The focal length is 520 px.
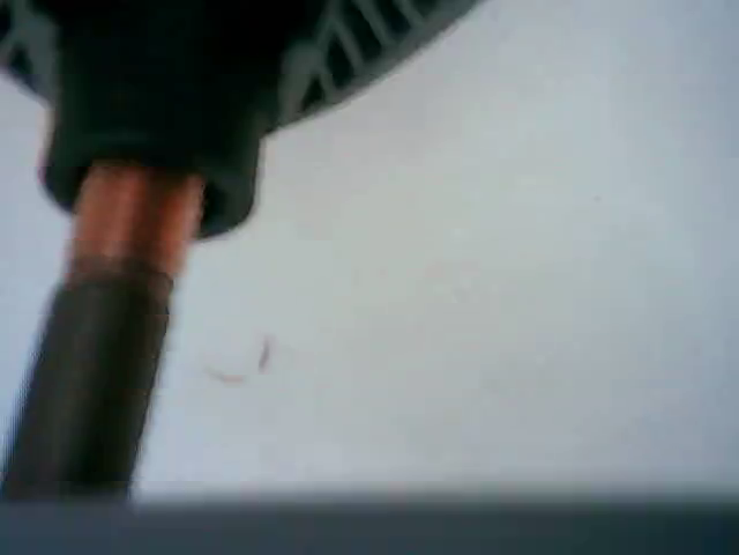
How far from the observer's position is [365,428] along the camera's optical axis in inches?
8.06

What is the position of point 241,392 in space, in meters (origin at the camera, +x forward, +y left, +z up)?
(0.209, 0.048, -0.049)

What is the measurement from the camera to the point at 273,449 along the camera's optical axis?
8.01 inches

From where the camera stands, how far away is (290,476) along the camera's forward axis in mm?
199

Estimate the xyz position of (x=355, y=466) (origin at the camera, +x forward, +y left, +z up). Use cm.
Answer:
(20.2, 0.3, -7.6)

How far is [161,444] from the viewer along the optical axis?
0.198 m

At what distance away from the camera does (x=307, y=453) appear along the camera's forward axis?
0.667ft

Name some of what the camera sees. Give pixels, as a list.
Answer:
- dark sleeve [88, 393]
- copper shaft [129, 227]

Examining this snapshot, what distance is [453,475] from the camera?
0.200 m

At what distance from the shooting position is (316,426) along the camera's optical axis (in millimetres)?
206

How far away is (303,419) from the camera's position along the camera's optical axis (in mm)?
206
